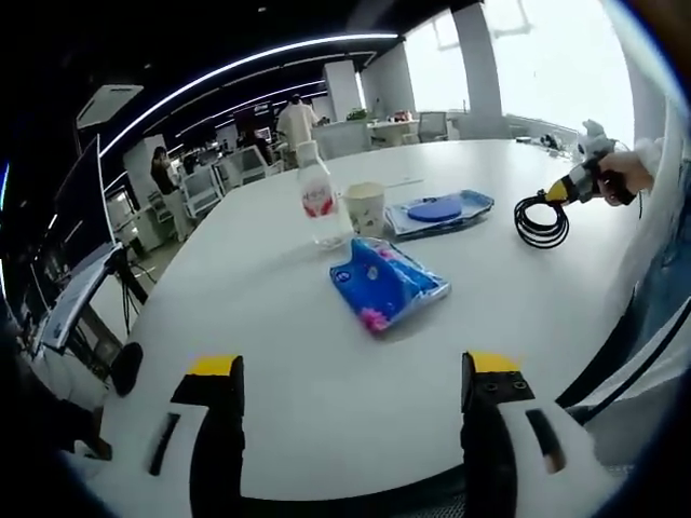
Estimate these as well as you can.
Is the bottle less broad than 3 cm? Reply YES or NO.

NO

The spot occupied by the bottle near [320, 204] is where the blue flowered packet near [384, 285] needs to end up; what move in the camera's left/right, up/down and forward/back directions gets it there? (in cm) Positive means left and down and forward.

+8.6, -11.1, +6.7

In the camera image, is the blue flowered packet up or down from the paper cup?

down

